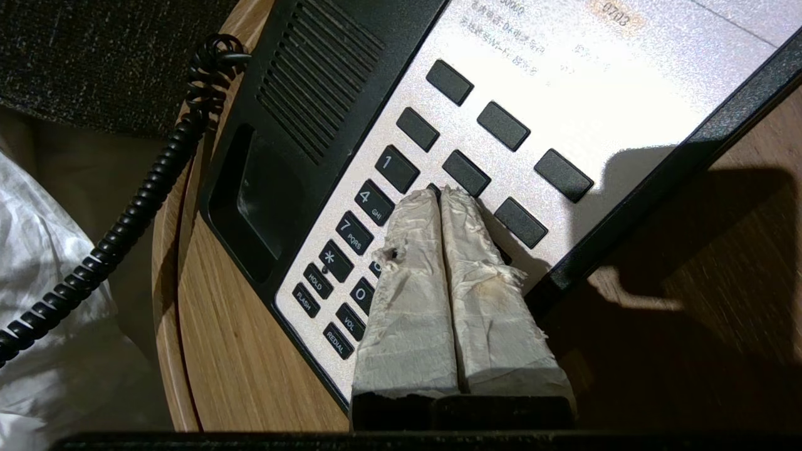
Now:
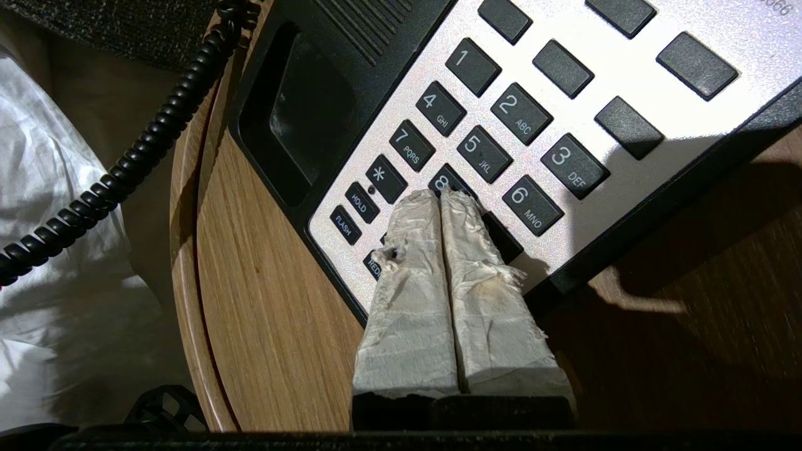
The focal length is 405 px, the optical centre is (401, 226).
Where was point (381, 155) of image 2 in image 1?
[330, 240]
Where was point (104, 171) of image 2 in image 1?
[89, 241]
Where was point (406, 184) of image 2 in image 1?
[354, 264]
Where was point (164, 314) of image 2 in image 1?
[154, 371]
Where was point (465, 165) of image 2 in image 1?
hidden
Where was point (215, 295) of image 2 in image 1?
[198, 360]
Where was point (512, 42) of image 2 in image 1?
[426, 150]
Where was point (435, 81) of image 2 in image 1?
[368, 179]
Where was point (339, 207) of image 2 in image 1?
[300, 284]
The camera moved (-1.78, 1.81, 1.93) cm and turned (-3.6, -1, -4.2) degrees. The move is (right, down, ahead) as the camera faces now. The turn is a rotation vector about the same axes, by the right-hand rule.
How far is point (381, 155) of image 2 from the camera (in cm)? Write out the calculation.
Same point in image 1: (330, 240)
Lens distortion: small
Corrected for the turn = (330, 240) rotated by (3.6, 1, 4.2) degrees = (337, 210)
Disparity in y = 210 - 155 = 55 px
Pixels from centre = 210 - 226 = -16 px
Depth = (focal length * move down - pixels from centre * move ahead) / disparity = (405 * 1.81 - (-16) * 1.93) / 55 = (733.05 - (-30.88)) / 55 = 763.93 / 55 = 13.9 cm
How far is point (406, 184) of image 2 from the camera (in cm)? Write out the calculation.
Same point in image 1: (354, 264)
Lens distortion: small
Corrected for the turn = (354, 264) rotated by (3.6, 1, 4.2) degrees = (360, 235)
Disparity in y = 235 - 184 = 51 px
Pixels from centre = 235 - 226 = 9 px
Depth = (focal length * move down - pixels from centre * move ahead) / disparity = (405 * 1.81 - 9 * 1.93) / 51 = (733.05 - 17.37) / 51 = 715.68 / 51 = 14.0 cm
